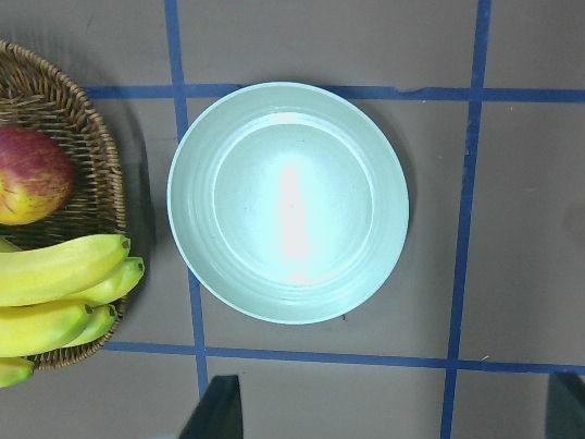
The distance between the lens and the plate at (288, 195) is 42.7 cm.
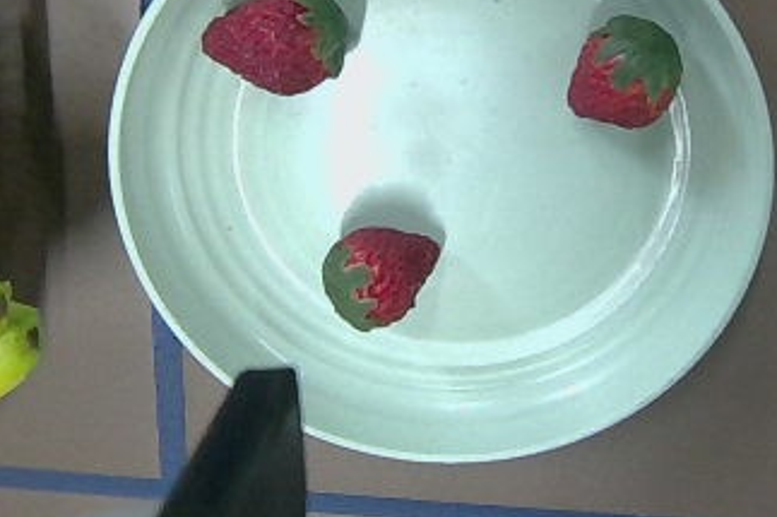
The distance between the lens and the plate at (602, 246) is 36.3 cm.
